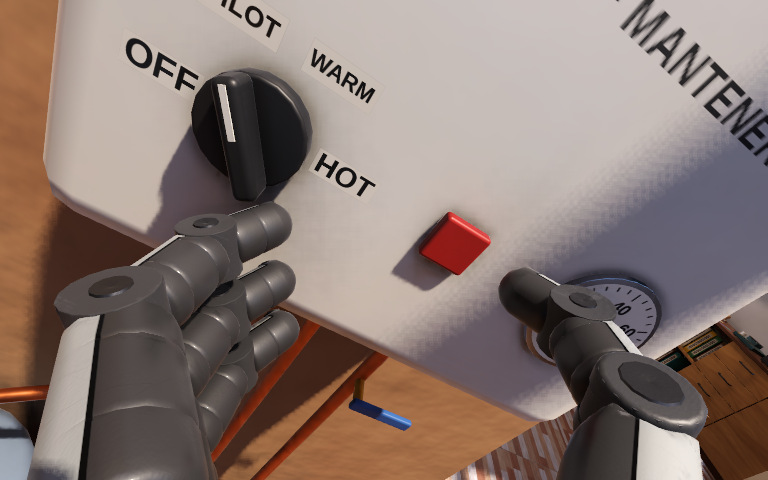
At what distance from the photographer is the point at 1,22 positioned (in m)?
0.298

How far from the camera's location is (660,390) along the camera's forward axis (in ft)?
0.257

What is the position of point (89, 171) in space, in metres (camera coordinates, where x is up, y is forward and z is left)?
(0.029, 0.150, 0.126)

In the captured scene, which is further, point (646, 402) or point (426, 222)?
point (426, 222)

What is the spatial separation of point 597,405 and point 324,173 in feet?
0.388

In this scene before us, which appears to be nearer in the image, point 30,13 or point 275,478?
point 30,13

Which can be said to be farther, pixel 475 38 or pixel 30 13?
pixel 30 13

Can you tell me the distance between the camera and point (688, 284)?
168 mm

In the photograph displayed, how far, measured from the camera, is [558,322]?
0.361 ft

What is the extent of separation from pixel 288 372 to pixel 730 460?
158.42 inches

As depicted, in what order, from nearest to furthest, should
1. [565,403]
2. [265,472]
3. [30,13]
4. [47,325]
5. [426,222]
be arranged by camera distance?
[426,222]
[565,403]
[30,13]
[47,325]
[265,472]

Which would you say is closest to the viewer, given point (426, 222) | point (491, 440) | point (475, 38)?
point (475, 38)

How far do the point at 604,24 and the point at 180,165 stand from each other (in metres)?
0.165

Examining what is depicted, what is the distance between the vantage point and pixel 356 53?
0.122 meters

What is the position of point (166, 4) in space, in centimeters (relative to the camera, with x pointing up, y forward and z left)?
(7.8, 11.6, 7.2)

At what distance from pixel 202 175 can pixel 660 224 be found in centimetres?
19.8

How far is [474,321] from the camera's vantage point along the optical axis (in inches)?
7.38

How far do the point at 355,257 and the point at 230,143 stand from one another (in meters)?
0.076

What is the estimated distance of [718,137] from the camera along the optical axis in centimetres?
13.1

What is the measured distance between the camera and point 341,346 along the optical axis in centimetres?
49.9

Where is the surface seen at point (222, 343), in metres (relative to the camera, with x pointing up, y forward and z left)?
(-0.029, 0.098, 0.045)

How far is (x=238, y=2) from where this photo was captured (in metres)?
0.115

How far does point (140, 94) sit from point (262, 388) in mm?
403
